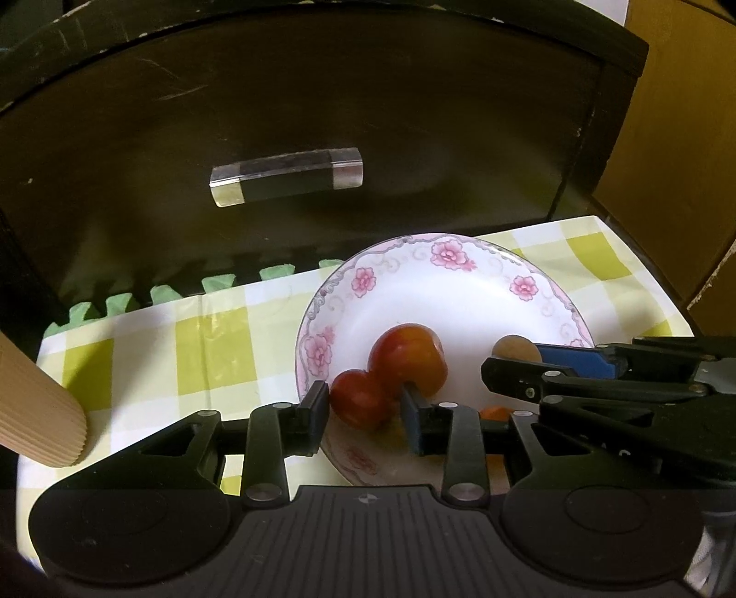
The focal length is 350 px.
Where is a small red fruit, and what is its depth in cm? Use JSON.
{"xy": [360, 404], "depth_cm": 16.0}
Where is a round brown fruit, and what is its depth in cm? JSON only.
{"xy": [515, 350], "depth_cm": 16.7}
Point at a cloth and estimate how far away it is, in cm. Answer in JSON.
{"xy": [183, 350], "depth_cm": 20.9}
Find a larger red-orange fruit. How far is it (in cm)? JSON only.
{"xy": [409, 362], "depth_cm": 16.9}
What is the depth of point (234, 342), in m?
0.22
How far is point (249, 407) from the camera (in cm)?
19.3
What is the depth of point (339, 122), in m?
0.18
